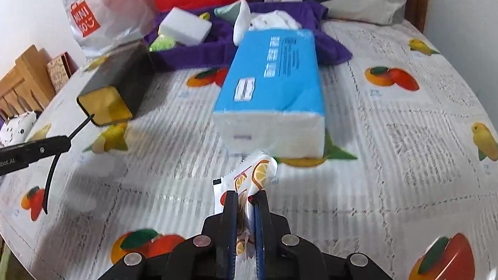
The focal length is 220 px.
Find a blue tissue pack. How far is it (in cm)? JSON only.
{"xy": [268, 108], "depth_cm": 16.2}
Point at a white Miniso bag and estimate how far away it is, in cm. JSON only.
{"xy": [107, 16], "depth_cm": 39.5}
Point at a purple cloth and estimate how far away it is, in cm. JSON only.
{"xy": [218, 50], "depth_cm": 30.0}
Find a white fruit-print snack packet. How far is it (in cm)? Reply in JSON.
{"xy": [258, 169], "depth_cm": 12.2}
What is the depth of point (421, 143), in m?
0.18
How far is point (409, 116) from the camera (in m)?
0.20
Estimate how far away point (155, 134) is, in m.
0.25
